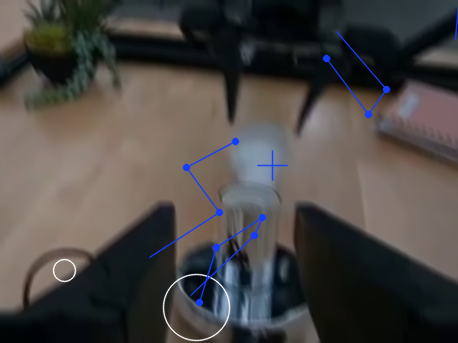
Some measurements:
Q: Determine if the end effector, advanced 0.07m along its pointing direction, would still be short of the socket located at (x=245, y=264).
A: yes
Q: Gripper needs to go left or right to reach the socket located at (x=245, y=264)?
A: Right, as far as I can tell.
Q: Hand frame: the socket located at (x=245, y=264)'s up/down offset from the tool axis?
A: Go 0.109m down.
